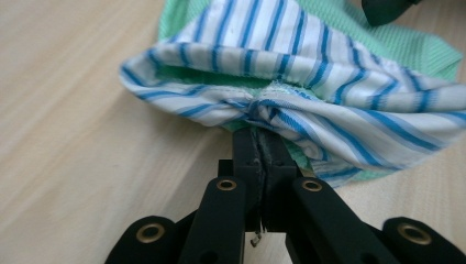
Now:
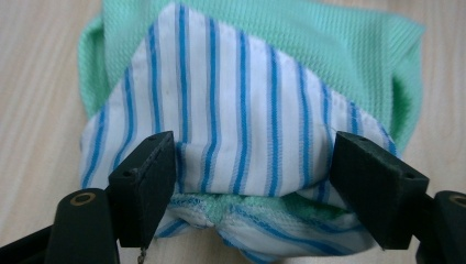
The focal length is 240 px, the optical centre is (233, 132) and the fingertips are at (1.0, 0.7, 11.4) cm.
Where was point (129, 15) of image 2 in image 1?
out of view
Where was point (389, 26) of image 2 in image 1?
[430, 44]
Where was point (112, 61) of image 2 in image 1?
[195, 2]
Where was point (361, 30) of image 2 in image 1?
[404, 42]
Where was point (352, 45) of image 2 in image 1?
[394, 52]
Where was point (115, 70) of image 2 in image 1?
[195, 10]
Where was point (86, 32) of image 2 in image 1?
out of view
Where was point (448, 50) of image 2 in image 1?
out of view
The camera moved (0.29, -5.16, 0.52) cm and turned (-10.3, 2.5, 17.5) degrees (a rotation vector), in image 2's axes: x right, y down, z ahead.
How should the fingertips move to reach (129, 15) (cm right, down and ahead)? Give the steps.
In image 1: out of view, so can't triangulate
Depth by eye ≈ 12.6 cm
Right of the camera = (x − centre x) × depth / focal length = (129 − 233) × 12.6 / 240 = -5.5 cm
Down from the camera = (y − centre y) × depth / focal length = (15 − 132) × 12.6 / 240 = -6.1 cm
From the fingertips = (right, down, depth) − fingertips = (-5.5, -6.1, 12.6) − (1.0, 0.7, 11.4) = (-6.5, -6.8, 1.2) cm
Between the fingers? no
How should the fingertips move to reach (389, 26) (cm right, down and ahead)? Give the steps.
In image 1: (430, 44)
Lens distortion: small
Corrected for the turn = (430, 44) rotated by (10.3, -2.5, -17.5) degrees = (389, -65)
Shift in y = -65 − 26 = -91 px
Pixels from centre = -65 − 132 = -197 px
Depth = (focal length × move down − pixels from centre × move ahead) / shift = (240 × (-5.16) − (-197) × 0.52) / (-91) = (-1238.4 − (-102.44)) / (-91) = -1135.96 / (-91) = 12.5 cm
Right of the camera ≈ 8.3 cm
Down from the camera ≈ -5.6 cm
From the fingertips = (right, down, depth) − fingertips = (8.3, -5.6, 12.5) − (1.0, 0.7, 11.4) = (7.3, -6.3, 1.1) cm
Between the fingers? no
